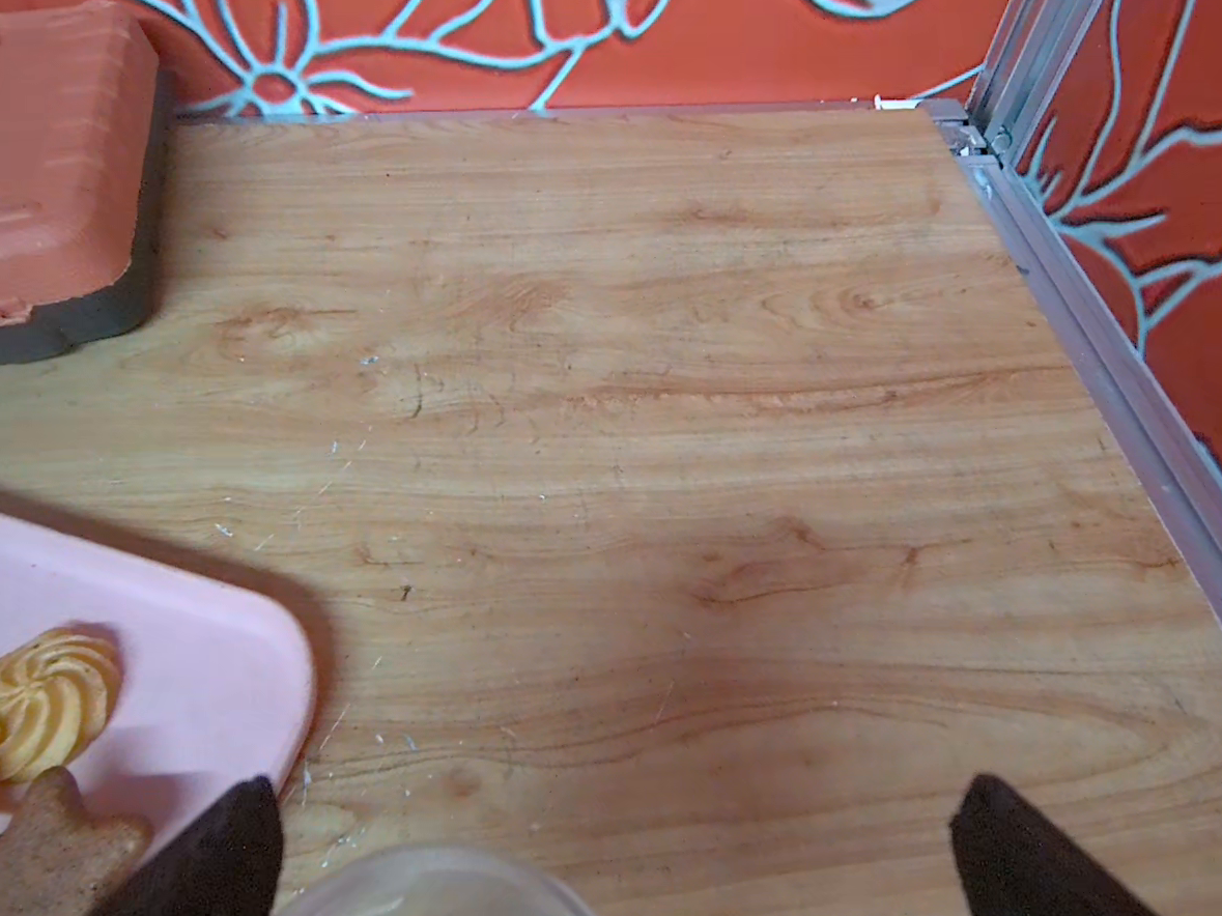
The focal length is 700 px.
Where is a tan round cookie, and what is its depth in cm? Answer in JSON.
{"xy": [43, 692], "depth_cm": 20.3}
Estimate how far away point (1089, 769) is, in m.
0.214
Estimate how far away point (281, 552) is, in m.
0.248
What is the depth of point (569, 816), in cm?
20.3
